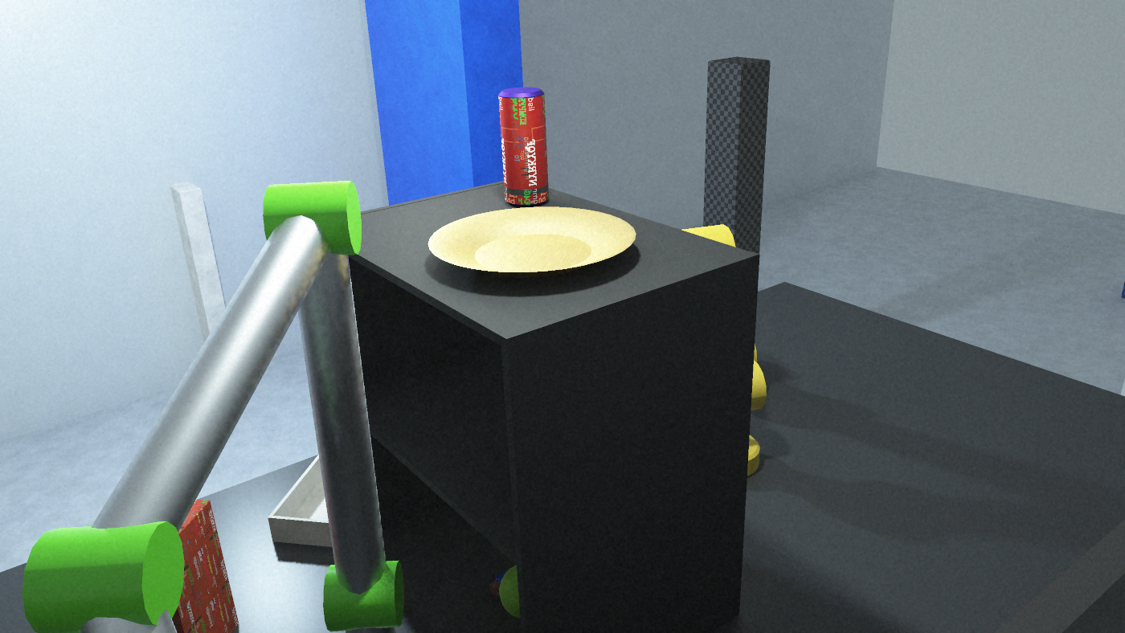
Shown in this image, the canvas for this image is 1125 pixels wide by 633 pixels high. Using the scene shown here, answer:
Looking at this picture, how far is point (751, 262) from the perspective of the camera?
85.9 cm

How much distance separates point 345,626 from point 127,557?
1.216 feet

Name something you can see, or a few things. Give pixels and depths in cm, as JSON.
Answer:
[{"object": "can", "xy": [524, 146], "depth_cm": 101.1}]

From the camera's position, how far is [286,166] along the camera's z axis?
3156 millimetres

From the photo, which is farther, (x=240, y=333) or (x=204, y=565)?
(x=204, y=565)

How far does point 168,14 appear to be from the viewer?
9.092 feet

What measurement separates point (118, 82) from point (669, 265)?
8.229ft

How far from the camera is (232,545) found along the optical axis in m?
1.20

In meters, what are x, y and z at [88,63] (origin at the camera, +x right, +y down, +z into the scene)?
(-1.449, -0.773, 2.673)

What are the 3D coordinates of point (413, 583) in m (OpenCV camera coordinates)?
(-0.188, 0.337, 1.102)

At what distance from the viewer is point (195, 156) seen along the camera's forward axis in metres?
2.95

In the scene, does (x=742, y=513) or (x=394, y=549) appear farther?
(x=394, y=549)

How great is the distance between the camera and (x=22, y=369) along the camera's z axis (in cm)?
280.3

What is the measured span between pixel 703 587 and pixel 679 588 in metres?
0.04

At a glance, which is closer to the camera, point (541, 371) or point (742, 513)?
point (541, 371)

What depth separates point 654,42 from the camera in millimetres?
4094

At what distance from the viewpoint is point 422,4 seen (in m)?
2.56

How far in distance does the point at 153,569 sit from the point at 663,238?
580 millimetres
